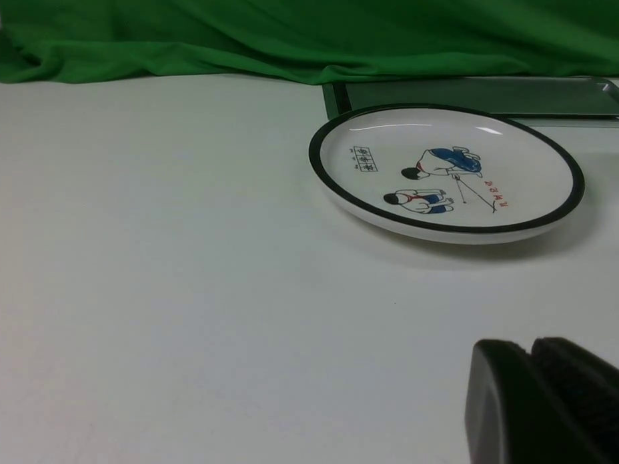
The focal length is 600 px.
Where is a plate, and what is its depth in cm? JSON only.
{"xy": [445, 173], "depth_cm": 45.0}
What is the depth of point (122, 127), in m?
0.509
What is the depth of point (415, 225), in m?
0.361
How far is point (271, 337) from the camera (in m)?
0.315
